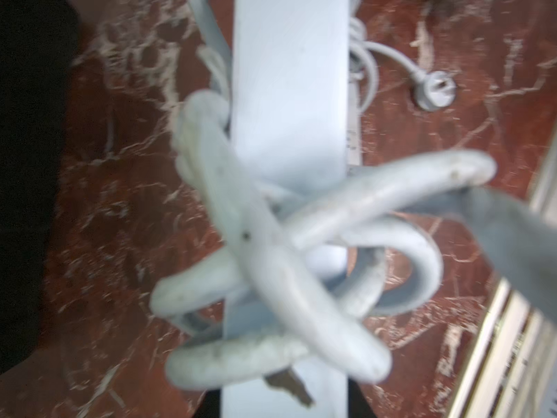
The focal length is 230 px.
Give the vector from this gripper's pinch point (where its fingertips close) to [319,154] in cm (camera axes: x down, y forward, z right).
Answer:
(-6.2, -3.9, 0.8)

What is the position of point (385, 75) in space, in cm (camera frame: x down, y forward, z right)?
(-14.5, 26.9, 12.5)

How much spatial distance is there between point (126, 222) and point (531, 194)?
46.1 cm

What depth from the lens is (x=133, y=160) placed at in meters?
0.25

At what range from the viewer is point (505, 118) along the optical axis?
10.83 inches

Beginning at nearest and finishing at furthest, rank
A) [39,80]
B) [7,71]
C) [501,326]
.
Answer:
[7,71], [39,80], [501,326]

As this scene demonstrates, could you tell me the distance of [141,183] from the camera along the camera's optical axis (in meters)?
0.25

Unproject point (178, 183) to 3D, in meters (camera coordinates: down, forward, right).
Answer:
(-0.025, 0.251, -0.106)

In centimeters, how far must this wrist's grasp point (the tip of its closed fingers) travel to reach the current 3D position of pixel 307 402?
4.4

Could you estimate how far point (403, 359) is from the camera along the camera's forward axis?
0.26 m

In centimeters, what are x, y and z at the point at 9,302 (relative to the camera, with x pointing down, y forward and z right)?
(7.4, 20.3, -22.9)

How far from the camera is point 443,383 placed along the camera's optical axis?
0.841ft

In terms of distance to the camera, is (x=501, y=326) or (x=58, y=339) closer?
(x=58, y=339)

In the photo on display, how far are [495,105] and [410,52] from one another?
12.0 cm

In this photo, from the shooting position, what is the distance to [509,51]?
0.917 feet

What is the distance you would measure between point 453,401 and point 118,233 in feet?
1.31

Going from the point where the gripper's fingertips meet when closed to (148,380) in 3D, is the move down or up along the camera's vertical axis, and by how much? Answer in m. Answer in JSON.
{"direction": "down", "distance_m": 0.113}

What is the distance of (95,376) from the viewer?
0.24 meters

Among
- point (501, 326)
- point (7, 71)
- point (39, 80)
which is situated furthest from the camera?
point (501, 326)

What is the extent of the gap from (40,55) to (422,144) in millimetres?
387

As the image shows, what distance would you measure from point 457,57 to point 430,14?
0.06m

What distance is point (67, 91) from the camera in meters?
0.24

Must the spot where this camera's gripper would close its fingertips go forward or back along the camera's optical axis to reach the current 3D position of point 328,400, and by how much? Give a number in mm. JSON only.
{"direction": "back", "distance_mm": 42}

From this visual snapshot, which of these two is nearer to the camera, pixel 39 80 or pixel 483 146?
pixel 39 80

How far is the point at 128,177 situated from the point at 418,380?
1.227 ft

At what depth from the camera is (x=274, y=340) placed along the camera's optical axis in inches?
2.00

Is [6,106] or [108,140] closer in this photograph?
[6,106]
